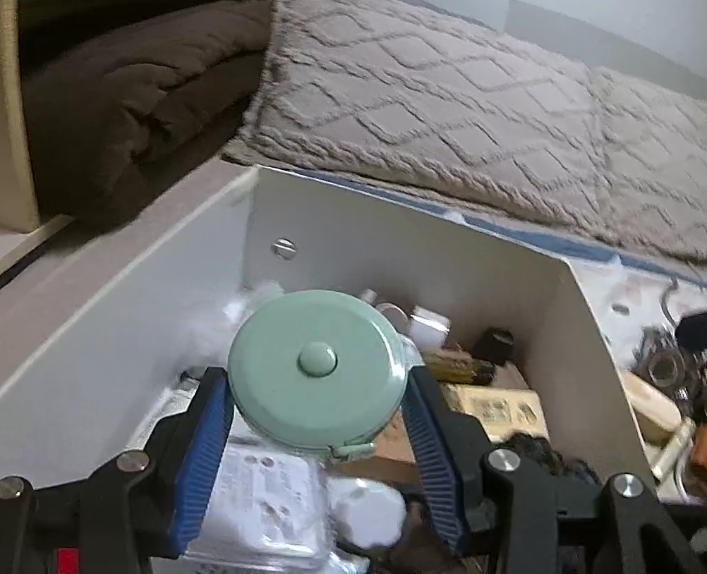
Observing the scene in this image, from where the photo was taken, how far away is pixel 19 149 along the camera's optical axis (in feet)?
0.998

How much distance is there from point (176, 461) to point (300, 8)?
791 millimetres

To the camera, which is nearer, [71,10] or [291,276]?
[291,276]

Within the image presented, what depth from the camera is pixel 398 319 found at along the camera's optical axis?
338mm

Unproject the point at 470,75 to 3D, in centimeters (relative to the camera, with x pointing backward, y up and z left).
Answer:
(-67.3, 36.4, -21.2)

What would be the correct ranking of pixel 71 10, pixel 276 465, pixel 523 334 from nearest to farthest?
pixel 276 465, pixel 523 334, pixel 71 10

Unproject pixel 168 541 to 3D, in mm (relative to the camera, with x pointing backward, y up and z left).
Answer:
(-63, -46, 32)

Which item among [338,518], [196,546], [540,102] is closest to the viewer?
[196,546]

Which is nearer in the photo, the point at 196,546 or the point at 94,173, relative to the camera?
the point at 196,546

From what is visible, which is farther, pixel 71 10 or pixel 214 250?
pixel 71 10

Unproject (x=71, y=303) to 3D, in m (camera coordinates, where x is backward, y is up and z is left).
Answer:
(-0.331, -0.018, 0.252)

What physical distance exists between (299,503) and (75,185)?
0.373 m

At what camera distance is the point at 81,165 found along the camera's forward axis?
356 millimetres

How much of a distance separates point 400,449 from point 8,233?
0.429 m

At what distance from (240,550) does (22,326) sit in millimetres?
291

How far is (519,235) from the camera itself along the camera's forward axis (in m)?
0.572

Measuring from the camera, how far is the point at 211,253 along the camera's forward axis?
0.275 metres

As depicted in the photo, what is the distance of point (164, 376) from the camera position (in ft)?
0.801

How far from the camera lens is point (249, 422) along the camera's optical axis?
0.345 feet

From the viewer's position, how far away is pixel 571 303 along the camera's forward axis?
29.1 cm

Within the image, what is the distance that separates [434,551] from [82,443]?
0.576 feet

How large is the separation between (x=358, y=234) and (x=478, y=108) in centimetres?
47.1

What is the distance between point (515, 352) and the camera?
0.355m
